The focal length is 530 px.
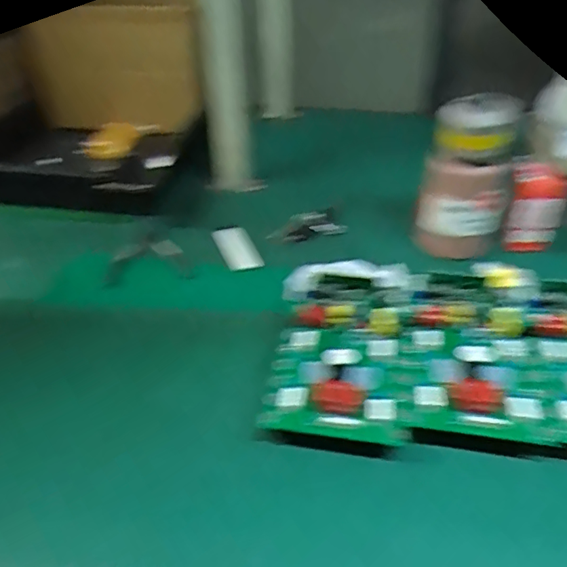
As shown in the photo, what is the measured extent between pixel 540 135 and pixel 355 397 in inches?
23.90

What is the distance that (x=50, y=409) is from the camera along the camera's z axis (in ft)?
2.10

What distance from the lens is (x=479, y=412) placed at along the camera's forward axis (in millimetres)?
478

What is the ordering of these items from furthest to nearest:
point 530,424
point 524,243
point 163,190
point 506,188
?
point 163,190, point 524,243, point 506,188, point 530,424

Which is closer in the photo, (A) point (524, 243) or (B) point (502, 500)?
(B) point (502, 500)

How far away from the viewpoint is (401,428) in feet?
1.51

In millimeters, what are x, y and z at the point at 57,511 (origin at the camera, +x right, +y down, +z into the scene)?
(-280, 281, 653)

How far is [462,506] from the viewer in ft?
1.56

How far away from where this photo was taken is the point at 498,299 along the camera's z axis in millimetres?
602

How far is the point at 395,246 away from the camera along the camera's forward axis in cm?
84.3

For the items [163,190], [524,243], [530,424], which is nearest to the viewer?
[530,424]

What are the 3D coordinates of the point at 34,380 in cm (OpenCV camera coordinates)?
(-29.5, 11.5, 62.6)

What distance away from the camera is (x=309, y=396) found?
48.8 cm

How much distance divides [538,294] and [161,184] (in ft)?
1.89

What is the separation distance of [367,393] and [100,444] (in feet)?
1.21

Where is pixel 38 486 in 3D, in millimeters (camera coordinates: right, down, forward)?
(-298, 248, 644)

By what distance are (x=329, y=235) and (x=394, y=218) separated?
11.1 cm

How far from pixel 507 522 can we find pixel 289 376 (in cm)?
23.3

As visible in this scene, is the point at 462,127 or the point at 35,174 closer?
the point at 462,127

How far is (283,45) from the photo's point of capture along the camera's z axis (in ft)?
3.56

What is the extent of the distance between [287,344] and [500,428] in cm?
21.6

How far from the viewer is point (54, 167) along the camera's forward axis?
798mm

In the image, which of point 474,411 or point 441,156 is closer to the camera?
point 474,411
